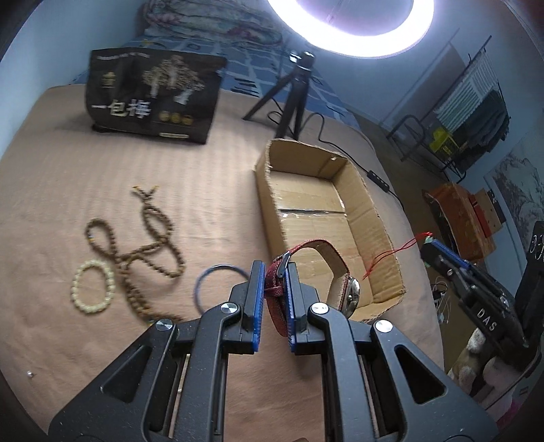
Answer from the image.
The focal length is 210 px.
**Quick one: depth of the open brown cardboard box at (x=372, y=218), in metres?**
about 0.309 metres

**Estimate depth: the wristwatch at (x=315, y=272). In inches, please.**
about 10.6 inches

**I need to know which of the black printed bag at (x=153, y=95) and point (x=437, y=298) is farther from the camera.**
point (x=437, y=298)

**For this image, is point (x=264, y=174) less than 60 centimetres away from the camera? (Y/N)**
Y

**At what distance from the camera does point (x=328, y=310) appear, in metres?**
about 0.077 metres

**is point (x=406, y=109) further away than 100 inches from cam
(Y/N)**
N

